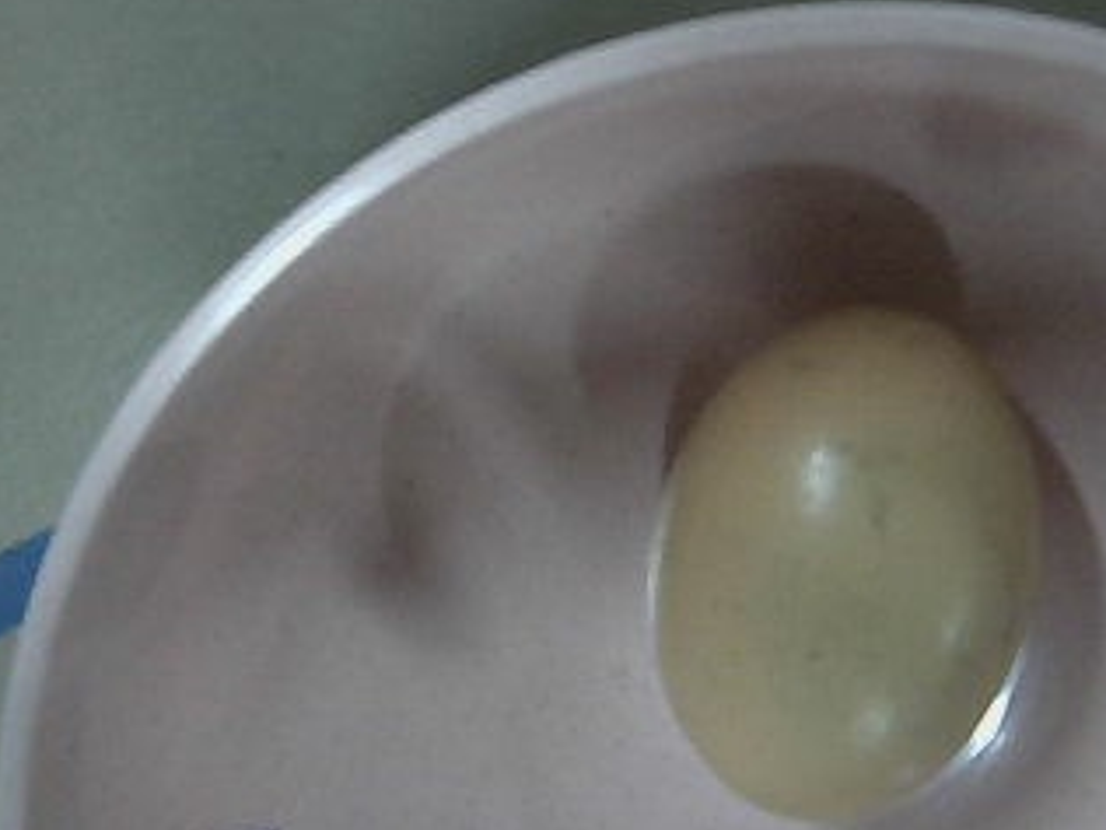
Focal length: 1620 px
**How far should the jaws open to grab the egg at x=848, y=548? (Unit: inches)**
1.6

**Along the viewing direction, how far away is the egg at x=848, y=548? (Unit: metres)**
0.172

